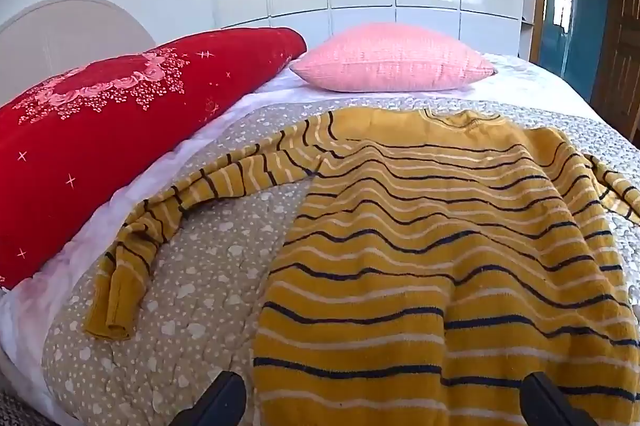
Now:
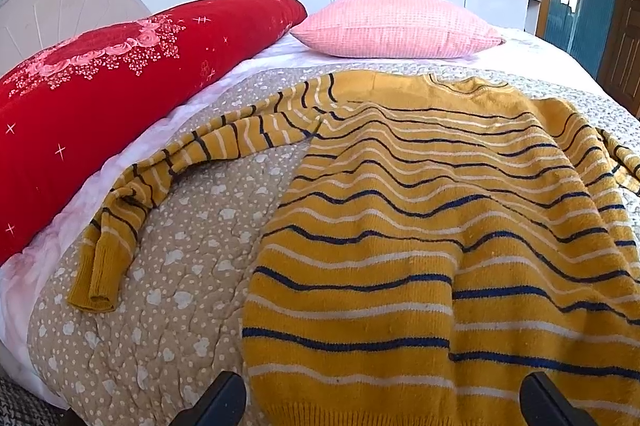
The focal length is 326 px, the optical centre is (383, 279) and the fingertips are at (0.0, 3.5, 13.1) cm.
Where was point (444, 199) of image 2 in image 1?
[437, 236]
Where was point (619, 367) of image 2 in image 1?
[603, 386]
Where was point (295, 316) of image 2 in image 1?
[301, 347]
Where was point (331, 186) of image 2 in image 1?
[332, 225]
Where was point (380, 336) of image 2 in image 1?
[379, 364]
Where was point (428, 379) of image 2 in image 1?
[423, 402]
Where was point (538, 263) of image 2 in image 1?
[525, 293]
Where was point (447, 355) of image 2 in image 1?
[439, 380]
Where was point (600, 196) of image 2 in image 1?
[587, 224]
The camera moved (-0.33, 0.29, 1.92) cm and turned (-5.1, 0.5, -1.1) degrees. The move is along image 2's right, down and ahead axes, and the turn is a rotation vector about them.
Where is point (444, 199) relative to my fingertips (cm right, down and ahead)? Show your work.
Same point in image 1: (437, 236)
Lens distortion: small
With the camera's turn undone = (437, 236) rotated by (5.1, -0.5, 1.1) degrees = (436, 207)
Parallax in x = 436 − 444 = -8 px, too small to triangulate
Estimated depth ≈ 24.4 cm
Right of the camera ≈ 4.8 cm
Down from the camera ≈ -6.2 cm
From the fingertips = (right, down, depth) − fingertips = (4.8, -6.2, 24.4) − (0.0, 3.5, 13.1) = (4.8, -9.7, 11.3) cm
Would the fingertips close on that exact spot? no
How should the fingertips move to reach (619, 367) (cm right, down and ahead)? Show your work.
Same point in image 1: (603, 386)
Lens distortion: too large to triangulate
Estimated depth ≈ 14.6 cm
Right of the camera ≈ 13.6 cm
Down from the camera ≈ 5.1 cm
From the fingertips = (right, down, depth) − fingertips = (13.6, 5.1, 14.6) − (0.0, 3.5, 13.1) = (13.6, 1.6, 1.5) cm
Would the fingertips close on that exact spot? no
